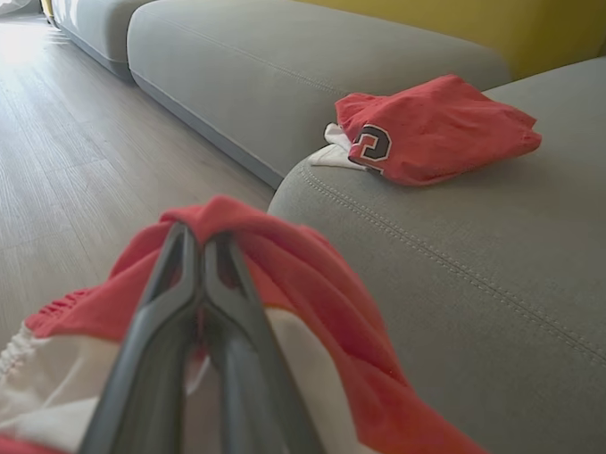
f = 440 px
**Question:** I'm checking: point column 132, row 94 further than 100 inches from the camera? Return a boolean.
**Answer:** false

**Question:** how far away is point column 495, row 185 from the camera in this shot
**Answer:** 20.7 inches

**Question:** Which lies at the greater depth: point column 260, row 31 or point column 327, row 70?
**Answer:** point column 260, row 31

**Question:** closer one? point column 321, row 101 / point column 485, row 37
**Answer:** point column 321, row 101

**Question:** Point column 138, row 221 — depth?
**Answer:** 39.5 inches

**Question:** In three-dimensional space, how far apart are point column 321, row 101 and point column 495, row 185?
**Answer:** 17.3 inches

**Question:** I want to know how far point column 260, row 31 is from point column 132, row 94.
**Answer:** 32.1 inches

